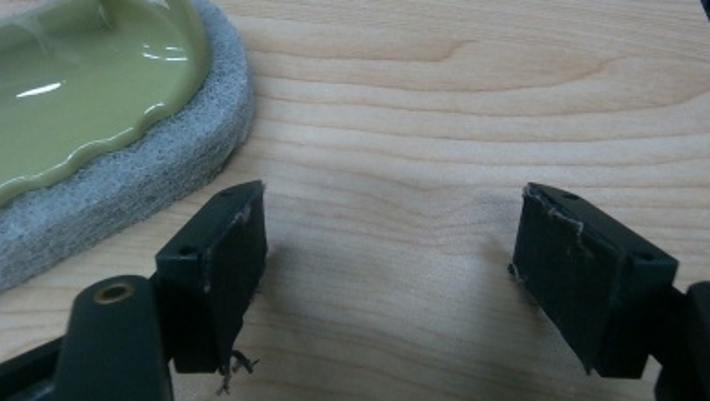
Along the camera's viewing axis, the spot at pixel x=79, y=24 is 10.5cm out.
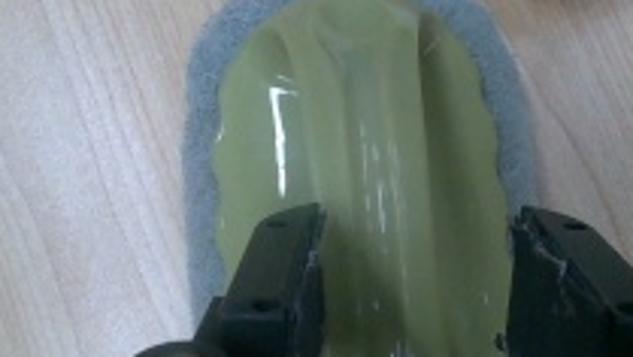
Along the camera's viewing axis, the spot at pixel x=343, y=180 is 13.1cm out.
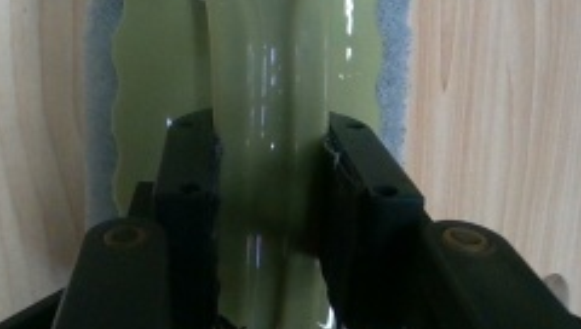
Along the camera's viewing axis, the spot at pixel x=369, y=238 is 8.0cm out.
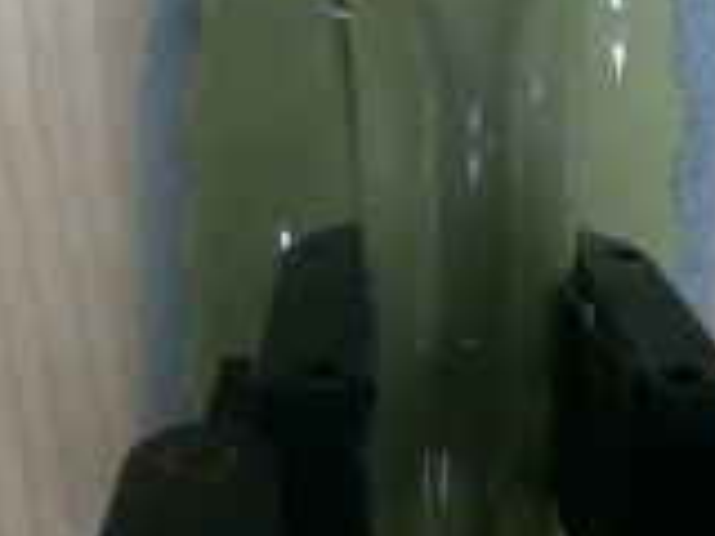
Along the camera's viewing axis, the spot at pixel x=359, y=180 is 9.6cm out.
